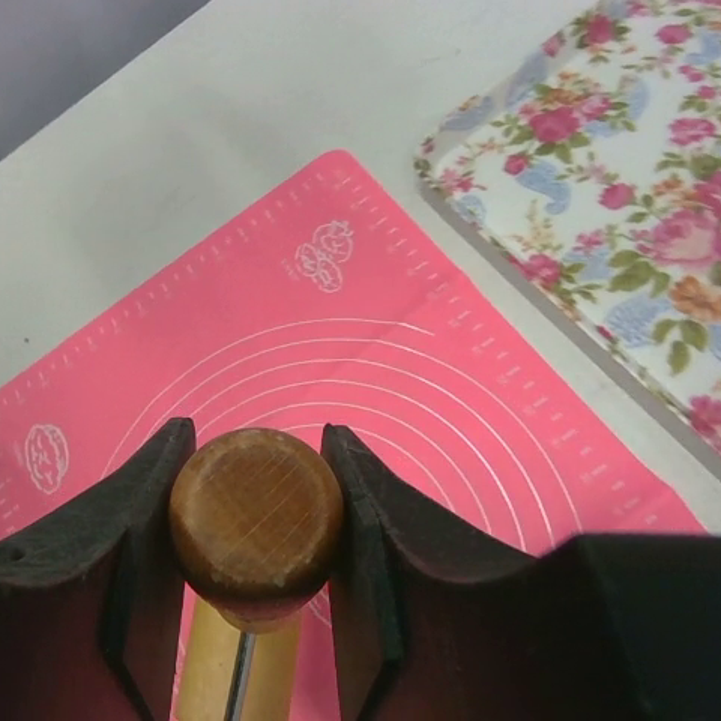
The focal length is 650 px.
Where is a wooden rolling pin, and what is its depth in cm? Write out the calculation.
Pixel: (254, 499)
Opposite edges: (184, 574), (328, 574)
Span in pixels = 328 - 184 = 144 px
True span ~ 2.1 cm
Distance from the camera = focal length * true span / span in pixels = 650 * 2.1 / 144 = 9.5 cm
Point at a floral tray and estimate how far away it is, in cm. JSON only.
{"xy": [679, 165], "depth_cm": 31.8}
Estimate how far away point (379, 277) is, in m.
0.358
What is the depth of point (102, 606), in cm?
6.8
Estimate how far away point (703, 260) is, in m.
0.297
